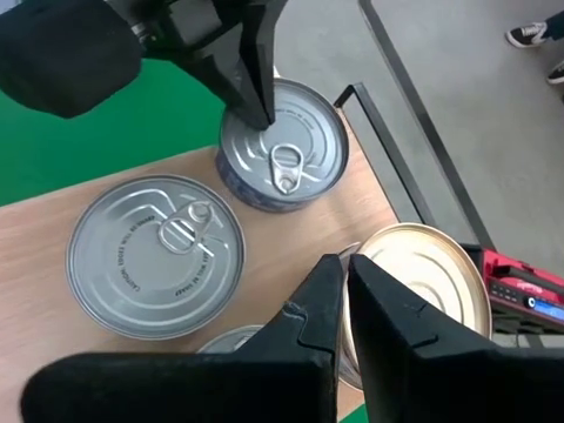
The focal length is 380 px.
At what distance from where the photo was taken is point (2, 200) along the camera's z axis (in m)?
0.352

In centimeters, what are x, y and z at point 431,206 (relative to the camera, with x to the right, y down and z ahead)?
(61.6, -2.2, 152.4)

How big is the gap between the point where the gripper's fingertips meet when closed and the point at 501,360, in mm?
72

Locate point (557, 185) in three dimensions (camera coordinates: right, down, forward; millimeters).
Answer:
(1379, -133, 1789)

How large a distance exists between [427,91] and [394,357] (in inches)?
73.11

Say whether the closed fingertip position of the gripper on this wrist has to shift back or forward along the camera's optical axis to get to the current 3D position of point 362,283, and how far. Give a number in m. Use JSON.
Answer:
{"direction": "back", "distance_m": 0.022}

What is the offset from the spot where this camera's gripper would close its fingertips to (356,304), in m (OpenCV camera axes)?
(-0.002, 0.005, -0.016)

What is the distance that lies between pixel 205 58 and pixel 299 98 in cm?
8.8

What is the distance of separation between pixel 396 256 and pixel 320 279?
111 mm

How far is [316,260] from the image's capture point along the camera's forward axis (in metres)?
0.262

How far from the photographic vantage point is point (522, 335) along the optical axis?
1.328 m

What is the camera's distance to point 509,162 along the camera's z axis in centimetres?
173.2

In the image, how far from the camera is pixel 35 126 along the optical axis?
37.6 centimetres

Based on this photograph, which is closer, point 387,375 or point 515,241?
point 387,375

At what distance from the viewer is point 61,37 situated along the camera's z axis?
13.3 cm

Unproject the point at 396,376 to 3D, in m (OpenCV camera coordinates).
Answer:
(0.020, 0.029, 0.066)

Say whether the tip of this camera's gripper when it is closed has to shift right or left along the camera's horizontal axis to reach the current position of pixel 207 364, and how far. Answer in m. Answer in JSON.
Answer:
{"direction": "left", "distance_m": 0.027}

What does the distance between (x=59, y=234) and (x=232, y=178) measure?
0.326 feet

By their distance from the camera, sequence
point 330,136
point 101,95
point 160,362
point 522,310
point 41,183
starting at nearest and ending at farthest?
point 160,362, point 101,95, point 330,136, point 41,183, point 522,310

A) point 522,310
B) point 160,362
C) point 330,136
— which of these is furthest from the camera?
point 522,310

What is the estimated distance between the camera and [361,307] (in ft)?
0.288

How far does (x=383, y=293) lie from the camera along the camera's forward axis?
0.258 ft

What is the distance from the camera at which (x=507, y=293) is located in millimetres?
1027

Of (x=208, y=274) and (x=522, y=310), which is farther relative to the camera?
(x=522, y=310)

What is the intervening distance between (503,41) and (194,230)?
2372 millimetres

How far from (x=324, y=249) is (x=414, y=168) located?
140.5cm

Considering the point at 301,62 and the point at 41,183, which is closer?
the point at 41,183
